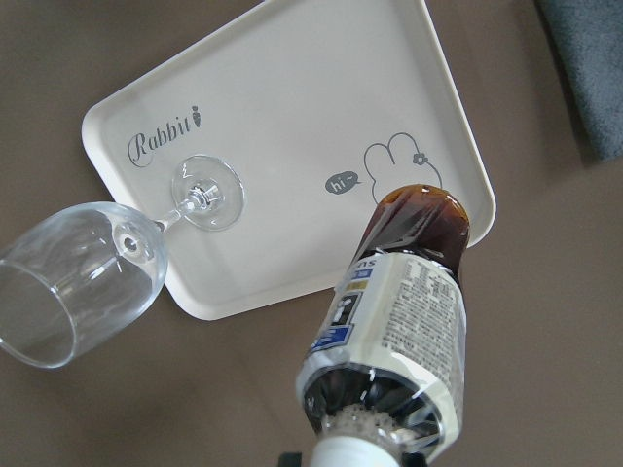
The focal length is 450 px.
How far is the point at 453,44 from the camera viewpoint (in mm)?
301

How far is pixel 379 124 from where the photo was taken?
1.096 ft

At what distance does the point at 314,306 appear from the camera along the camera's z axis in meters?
0.417

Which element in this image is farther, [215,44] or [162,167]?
[162,167]

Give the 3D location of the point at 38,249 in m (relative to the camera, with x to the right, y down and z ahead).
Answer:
(-0.138, 0.009, 0.226)

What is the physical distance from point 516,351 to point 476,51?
0.799 ft

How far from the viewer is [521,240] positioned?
341 mm

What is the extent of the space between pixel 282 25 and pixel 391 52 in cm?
8.1

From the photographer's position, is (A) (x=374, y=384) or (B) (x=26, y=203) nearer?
(A) (x=374, y=384)

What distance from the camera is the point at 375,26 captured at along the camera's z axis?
309 millimetres

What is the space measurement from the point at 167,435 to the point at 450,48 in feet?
1.717

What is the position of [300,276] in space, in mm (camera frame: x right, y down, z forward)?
(-11, 40, 406)

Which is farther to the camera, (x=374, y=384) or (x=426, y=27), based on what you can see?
(x=426, y=27)

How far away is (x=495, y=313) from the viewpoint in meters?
0.371

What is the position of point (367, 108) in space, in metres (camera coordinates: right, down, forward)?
(0.040, -0.091, 0.332)

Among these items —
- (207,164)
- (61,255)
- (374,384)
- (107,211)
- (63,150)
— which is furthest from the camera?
(63,150)

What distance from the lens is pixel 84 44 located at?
37.4 cm

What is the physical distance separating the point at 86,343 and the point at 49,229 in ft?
0.214

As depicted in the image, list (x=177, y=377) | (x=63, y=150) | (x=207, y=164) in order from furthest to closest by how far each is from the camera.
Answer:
(x=177, y=377) → (x=63, y=150) → (x=207, y=164)

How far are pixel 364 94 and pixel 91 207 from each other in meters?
0.199

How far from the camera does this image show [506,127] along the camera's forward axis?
0.313 meters

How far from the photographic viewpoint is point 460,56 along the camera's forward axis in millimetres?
303

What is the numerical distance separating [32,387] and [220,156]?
1.469ft
